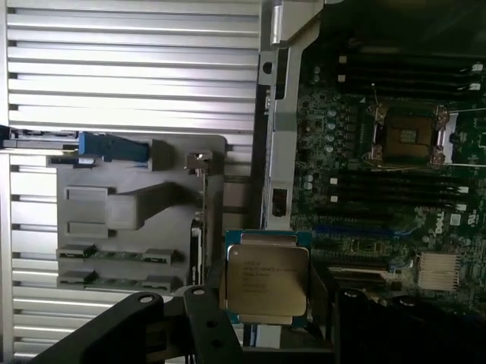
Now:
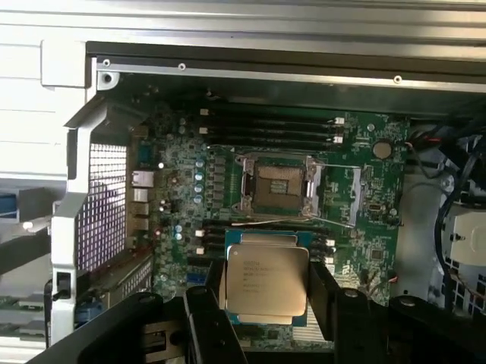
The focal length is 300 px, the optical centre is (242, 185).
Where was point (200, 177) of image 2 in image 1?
[334, 126]
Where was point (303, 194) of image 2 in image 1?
[433, 143]
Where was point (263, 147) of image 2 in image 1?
[393, 97]
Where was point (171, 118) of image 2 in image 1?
[303, 67]
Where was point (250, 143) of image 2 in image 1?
[381, 93]
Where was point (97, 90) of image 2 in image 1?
[324, 4]
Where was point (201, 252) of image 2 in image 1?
[335, 199]
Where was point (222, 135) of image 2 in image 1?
[354, 85]
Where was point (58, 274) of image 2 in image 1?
[275, 190]
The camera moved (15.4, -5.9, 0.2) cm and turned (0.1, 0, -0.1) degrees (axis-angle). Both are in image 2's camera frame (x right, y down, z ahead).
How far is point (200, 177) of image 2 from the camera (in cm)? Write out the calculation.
Same point in image 1: (334, 126)
Lens distortion: small
Without the rotation = (334, 126) rotated by (-0.1, 0, 0.1) degrees = (334, 127)
Shift in x = 334 - 200 = 134 px
Pixels from centre = 334 - 242 = 92 px
Depth = (focal length * move right - pixels from centre * move ahead) / shift = (300 * 15.4 - 92 * 0.2) / 134 = (4620 - 18.4) / 134 = 4601.6 / 134 = 34.3 cm
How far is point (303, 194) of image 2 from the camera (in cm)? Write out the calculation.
Same point in image 1: (433, 143)
Lens distortion: small
Without the rotation = (433, 143) rotated by (-0.1, 0, 0.1) degrees = (433, 144)
Shift in x = 433 - 303 = 130 px
Pixels from centre = 433 - 242 = 191 px
Depth = (focal length * move right - pixels from centre * move ahead) / shift = (300 * 15.4 - 191 * 0.2) / 130 = (4620 - 38.2) / 130 = 4581.8 / 130 = 35.2 cm
